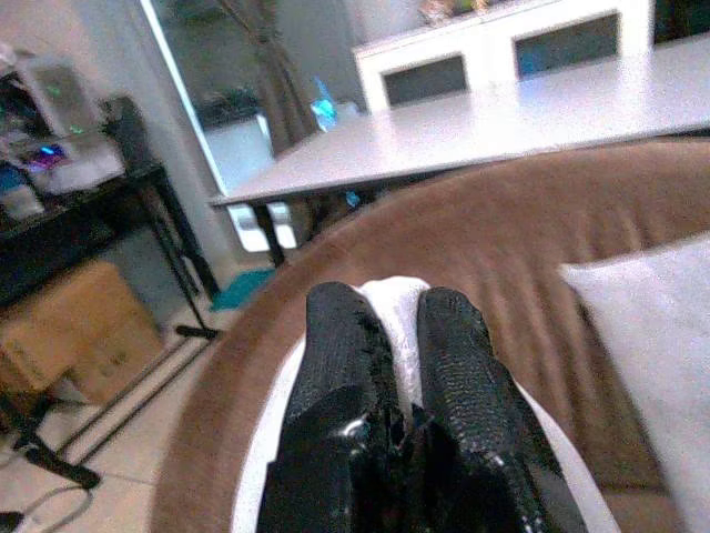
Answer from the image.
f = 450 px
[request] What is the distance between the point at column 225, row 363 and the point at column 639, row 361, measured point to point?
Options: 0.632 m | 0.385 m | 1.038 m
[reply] 0.385 m
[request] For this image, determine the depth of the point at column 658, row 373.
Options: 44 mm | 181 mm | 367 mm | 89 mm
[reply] 367 mm
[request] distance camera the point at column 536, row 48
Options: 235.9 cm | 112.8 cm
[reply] 112.8 cm
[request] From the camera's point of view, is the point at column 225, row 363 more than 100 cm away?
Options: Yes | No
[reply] No
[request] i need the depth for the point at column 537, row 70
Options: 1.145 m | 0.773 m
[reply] 1.145 m
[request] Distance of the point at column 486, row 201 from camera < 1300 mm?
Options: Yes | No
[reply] Yes
